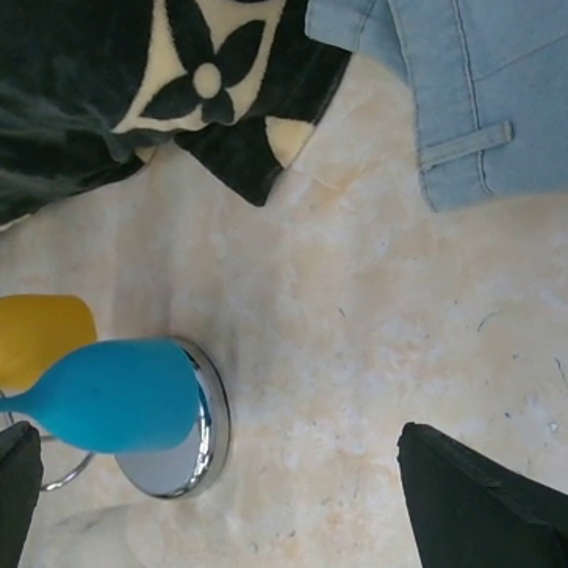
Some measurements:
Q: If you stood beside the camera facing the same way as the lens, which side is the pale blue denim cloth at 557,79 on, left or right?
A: Right
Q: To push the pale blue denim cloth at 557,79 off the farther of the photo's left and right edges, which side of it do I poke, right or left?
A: Right
